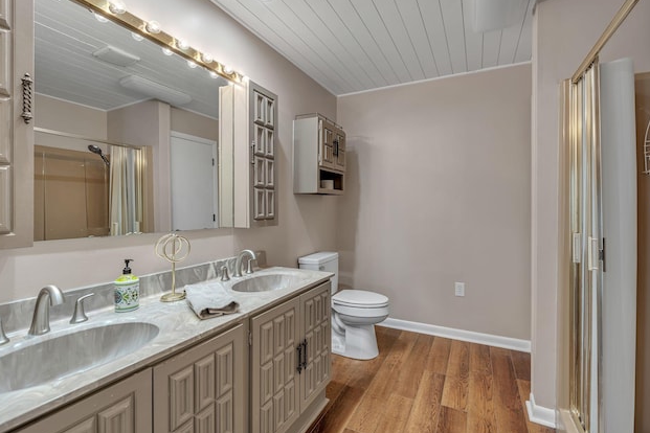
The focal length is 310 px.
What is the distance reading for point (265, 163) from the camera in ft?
6.66

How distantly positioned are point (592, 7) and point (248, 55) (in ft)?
6.39

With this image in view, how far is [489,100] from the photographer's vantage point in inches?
106

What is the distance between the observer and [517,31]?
2.11 m

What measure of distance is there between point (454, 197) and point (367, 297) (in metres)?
1.20

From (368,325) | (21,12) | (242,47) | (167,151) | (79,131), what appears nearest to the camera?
(21,12)

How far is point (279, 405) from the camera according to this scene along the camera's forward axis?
1.43 meters

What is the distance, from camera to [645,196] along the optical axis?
1.37 meters

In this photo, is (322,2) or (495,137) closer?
(322,2)

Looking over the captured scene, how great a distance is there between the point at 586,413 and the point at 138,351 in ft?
6.13

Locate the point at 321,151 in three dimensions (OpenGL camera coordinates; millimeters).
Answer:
(-23, 518, -2475)

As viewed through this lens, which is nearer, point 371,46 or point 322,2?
point 322,2

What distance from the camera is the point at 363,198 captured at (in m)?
3.22

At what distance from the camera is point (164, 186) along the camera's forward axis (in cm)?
154

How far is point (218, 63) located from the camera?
1.80 meters

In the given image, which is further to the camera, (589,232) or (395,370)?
(395,370)

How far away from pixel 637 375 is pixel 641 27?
161cm

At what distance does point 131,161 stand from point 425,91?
254cm

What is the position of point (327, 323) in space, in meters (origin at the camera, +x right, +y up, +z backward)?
(0.01, -0.64, -1.86)

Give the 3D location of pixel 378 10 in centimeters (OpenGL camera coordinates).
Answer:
(32, 124, -188)

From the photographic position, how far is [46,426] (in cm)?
66

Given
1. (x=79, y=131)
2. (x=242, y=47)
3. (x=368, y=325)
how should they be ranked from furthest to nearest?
(x=368, y=325) → (x=242, y=47) → (x=79, y=131)

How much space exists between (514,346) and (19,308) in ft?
10.4
